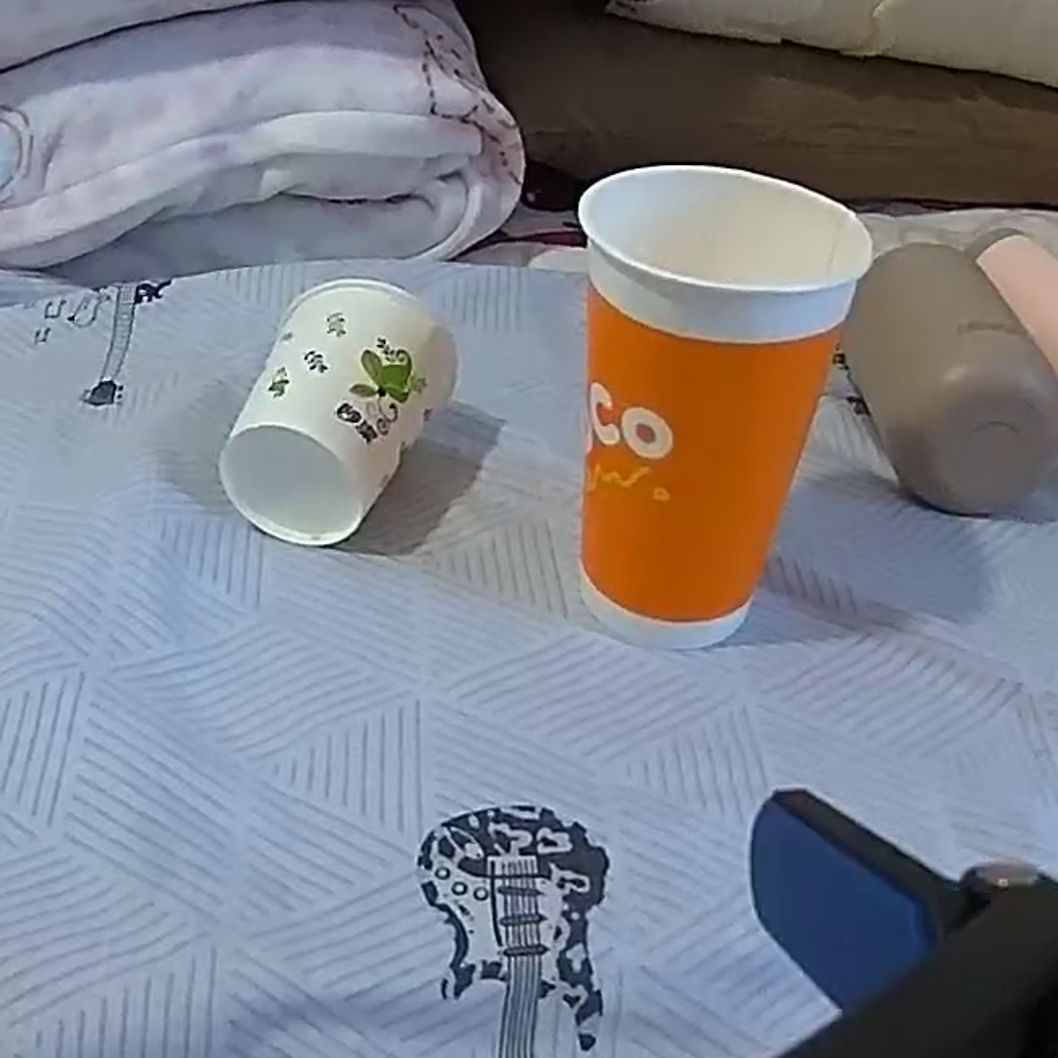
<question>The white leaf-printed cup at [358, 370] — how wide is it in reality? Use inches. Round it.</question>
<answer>2 inches</answer>
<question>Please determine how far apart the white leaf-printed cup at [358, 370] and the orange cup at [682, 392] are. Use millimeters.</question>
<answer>127 millimeters</answer>
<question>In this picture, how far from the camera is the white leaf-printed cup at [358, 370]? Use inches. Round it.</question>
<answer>16 inches</answer>
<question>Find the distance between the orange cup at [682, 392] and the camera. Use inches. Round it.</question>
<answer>12 inches</answer>
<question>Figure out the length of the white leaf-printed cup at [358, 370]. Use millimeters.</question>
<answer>99 millimeters</answer>
